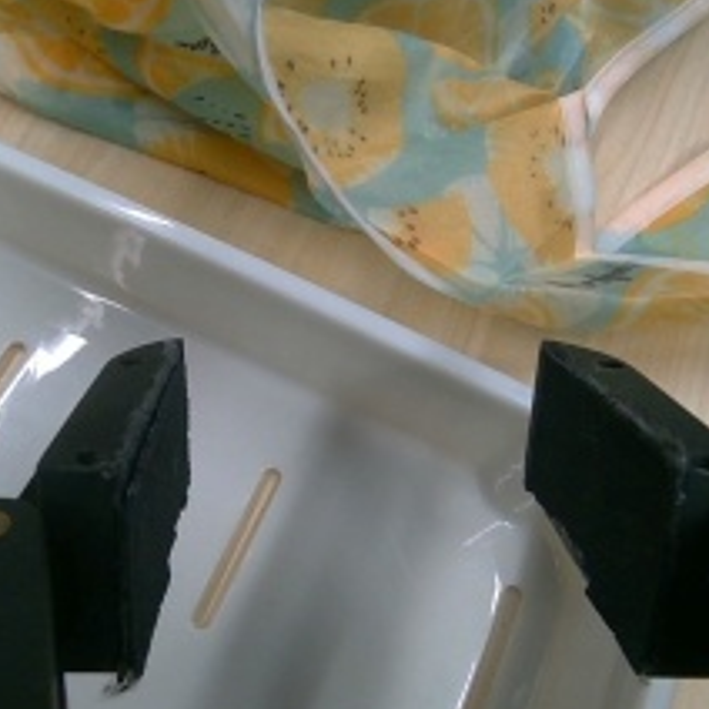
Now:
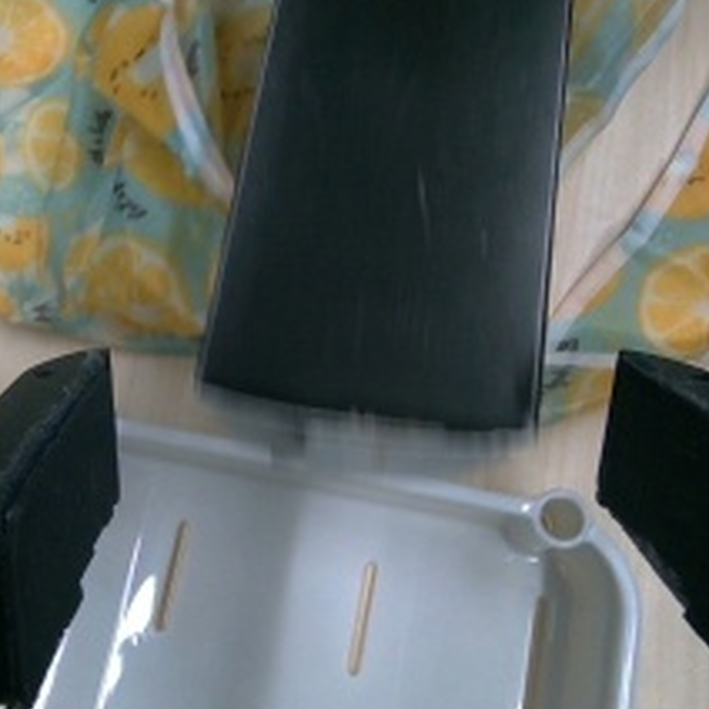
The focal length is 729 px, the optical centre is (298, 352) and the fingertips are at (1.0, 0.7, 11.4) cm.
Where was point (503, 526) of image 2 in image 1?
[482, 470]
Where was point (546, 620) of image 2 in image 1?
[514, 619]
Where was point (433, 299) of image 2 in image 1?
out of view
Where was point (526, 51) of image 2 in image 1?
out of view
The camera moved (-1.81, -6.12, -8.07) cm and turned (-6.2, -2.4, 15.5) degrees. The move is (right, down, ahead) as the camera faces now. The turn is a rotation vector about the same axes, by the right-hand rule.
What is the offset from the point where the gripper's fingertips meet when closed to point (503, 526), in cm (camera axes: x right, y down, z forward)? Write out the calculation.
Match in image 1: (482, 470)
Lens distortion: small
Corrected for the turn = (482, 470) rotated by (6.2, 2.4, -15.5) degrees = (527, 334)
Parallax in y = 334 − 526 = -192 px
Pixels from centre = 334 − 352 = -18 px
Depth = (focal length × move down − pixels from centre × move ahead) / parallax = (729 × (-6.12) − (-18) × (-8.07)) / (-192) = (-4461.48 − 145.26) / (-192) = -4606.74 / (-192) = 24.0 cm
Right of the camera = (x − centre x) × depth / focal length = (503 − 298) × 24.0 / 729 = 6.7 cm
Down from the camera = (y − centre y) × depth / focal length = (526 − 352) × 24.0 / 729 = 5.7 cm
Offset = (right, down, depth) − fingertips = (6.7, 5.7, 24.0) − (1.0, 0.7, 11.4) = (5.7, 5.0, 12.6) cm
Is that point where the fingertips would close? no
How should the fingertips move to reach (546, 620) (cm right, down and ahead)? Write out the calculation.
Match in image 1: (514, 619)
Lens distortion: small
Corrected for the turn = (514, 619) rotated by (6.2, 2.4, -15.5) degrees = (593, 467)
Parallax in y = 467 − 620 = -153 px
Pixels from centre = 467 − 352 = 115 px
Depth = (focal length × move down − pixels from centre × move ahead) / parallax = (729 × (-6.12) − 115 × (-8.07)) / (-153) = (-4461.48 − (-928.05)) / (-153) = -3533.43 / (-153) = 23.1 cm
Right of the camera = (x − centre x) × depth / focal length = (546 − 298) × 23.1 / 729 = 7.9 cm
Down from the camera = (y − centre y) × depth / focal length = (620 − 352) × 23.1 / 729 = 8.5 cm
Offset = (right, down, depth) − fingertips = (7.9, 8.5, 23.1) − (1.0, 0.7, 11.4) = (6.9, 7.8, 11.7) cm
Is that point where the fingertips would close? no
